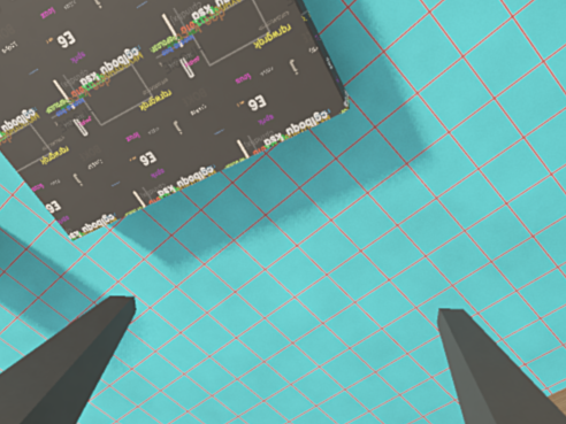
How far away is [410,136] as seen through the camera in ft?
0.725

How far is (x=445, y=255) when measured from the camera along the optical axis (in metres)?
0.250

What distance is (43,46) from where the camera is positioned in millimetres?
200

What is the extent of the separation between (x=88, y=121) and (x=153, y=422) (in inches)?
9.24

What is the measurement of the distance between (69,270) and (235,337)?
0.361ft

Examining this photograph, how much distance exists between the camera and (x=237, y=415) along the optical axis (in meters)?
0.330

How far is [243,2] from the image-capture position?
181 millimetres

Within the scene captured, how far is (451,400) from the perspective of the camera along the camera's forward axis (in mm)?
299

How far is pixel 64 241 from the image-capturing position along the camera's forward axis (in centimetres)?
27.8

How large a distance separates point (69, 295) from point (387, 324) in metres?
0.200

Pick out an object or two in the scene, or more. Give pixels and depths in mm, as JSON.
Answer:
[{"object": "book", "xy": [127, 52], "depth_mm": 197}]

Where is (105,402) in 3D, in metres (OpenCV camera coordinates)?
(-0.127, 0.137, 0.340)

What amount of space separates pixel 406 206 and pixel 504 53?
0.088 m

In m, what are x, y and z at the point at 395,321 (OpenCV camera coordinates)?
(0.069, 0.066, 0.275)

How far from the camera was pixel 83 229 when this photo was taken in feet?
0.796
